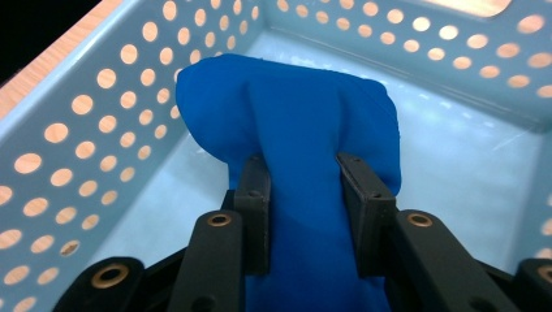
Distance of the spot at pixel (98, 63) from the lens?
Approx. 11.6 cm
Distance of the spot at pixel (418, 38) from the lens?
Approx. 16.4 cm
Distance of the light blue perforated basket seen at (83, 122) from the lens?
Approx. 12.1 cm
Distance of the blue cloth seen at (306, 130) from the lens?
Approx. 8.8 cm
Distance of the spot at pixel (128, 120) from the lens?
Approx. 14.0 cm
Distance of the spot at pixel (318, 25) from the lens?
Approx. 19.1 cm
Say the depth of the spot at pixel (164, 117).
Approx. 16.1 cm
What depth would a depth sensor at the camera report for the spot at pixel (465, 85)?
Approx. 17.0 cm
